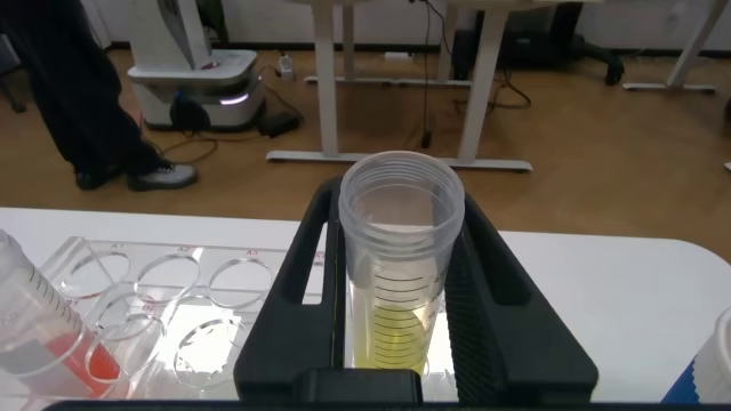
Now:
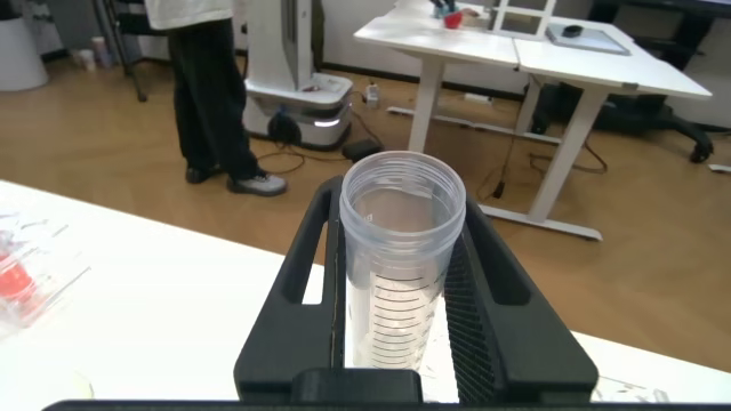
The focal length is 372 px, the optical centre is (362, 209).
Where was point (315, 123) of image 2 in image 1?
[221, 102]
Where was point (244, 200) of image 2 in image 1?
[151, 197]
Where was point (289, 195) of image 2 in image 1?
[203, 184]
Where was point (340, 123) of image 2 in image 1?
[251, 99]
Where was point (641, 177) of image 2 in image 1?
[563, 106]
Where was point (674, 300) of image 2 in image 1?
[606, 215]
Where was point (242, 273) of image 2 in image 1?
out of view
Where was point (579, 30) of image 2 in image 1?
out of view
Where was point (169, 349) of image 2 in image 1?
out of view
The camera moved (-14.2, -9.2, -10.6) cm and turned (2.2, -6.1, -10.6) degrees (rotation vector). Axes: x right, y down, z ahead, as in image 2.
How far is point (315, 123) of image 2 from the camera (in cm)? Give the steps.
Match in image 1: (221, 102)
Lens distortion: small
Corrected for the turn = (221, 102) rotated by (-2.2, 6.1, 10.6) degrees = (285, 101)
Parallax in x = 285 - 315 = -30 px
Pixels from centre = 285 - 362 = -77 px
Depth = (focal length * move right - pixels from centre * move ahead) / parallax = (372 * (-14.2) - (-77) * (-10.6)) / (-30) = (-5282.4 - 816.2) / (-30) = -6098.6 / (-30) = 203.3 cm
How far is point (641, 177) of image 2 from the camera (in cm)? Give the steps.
Match in image 1: (563, 106)
Lens distortion: small
Corrected for the turn = (563, 106) rotated by (-2.2, 6.1, 10.6) degrees = (631, 159)
Parallax in y = 159 - 177 = -18 px
Pixels from centre = 159 - 209 = -50 px
Depth = (focal length * move down - pixels from centre * move ahead) / parallax = (372 * (-9.2) - (-50) * (-10.6)) / (-18) = (-3422.4 - 530) / (-18) = -3952.4 / (-18) = 219.6 cm
